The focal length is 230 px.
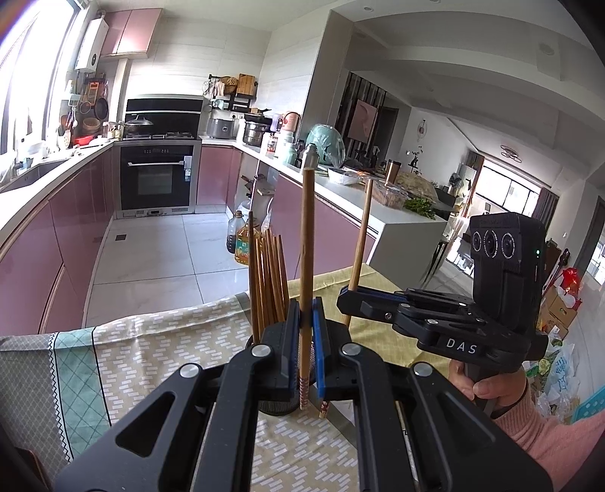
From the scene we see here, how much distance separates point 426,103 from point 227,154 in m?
3.826

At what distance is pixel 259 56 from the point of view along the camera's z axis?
211.2 cm

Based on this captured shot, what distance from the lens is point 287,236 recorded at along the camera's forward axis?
1.363 m

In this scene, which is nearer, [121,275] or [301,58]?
[121,275]

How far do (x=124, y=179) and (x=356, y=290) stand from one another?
235.6 centimetres

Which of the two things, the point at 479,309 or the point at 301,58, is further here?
the point at 301,58

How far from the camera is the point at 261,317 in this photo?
9.84 inches

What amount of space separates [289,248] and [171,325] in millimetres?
1062

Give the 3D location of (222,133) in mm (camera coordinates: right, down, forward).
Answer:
(-852, -1165, 2118)

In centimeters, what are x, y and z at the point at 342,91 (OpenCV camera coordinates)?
(56.4, -228.4, 289.8)

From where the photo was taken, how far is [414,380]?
0.061 metres

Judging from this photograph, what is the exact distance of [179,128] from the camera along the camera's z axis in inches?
78.83

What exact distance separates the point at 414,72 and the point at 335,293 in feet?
10.667

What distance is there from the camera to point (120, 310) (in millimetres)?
1006

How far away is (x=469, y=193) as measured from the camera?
5.357 m

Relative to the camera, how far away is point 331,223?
1013mm

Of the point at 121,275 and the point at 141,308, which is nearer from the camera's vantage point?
the point at 141,308
